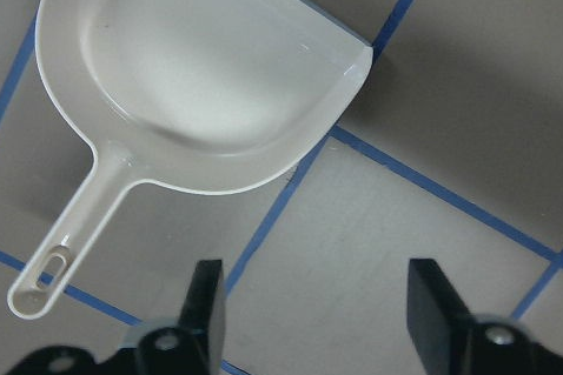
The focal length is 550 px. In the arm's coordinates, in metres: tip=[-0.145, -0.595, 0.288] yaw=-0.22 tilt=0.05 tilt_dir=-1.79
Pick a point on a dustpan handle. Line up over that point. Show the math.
Dustpan handle: pixel (34, 294)
Going straight down, the gripper lands at: (301, 104)
Gap right in the picture ≈ -0.188 m
Gap up in the picture ≈ -0.117 m
Picture right, in the arm's axes = (cos(yaw), sin(yaw)) = (cos(-0.22), sin(-0.22)) = (0.976, -0.218)
Picture up, in the arm's axes = (-sin(yaw), cos(yaw)) = (0.218, 0.976)
Move = gap right · picture right + gap up · picture up = -0.188 · (0.976, -0.218) + (-0.117) · (0.218, 0.976) = (-0.209, -0.073) m
Goal = tip + move = (-0.145, -0.595) + (-0.209, -0.073) = (-0.354, -0.668) m
Distance to move = √((-0.209)² + (-0.073)²) = 0.221 m
Lined up already (within 0.02 m)? 0.221 ≥ 0.02, so no
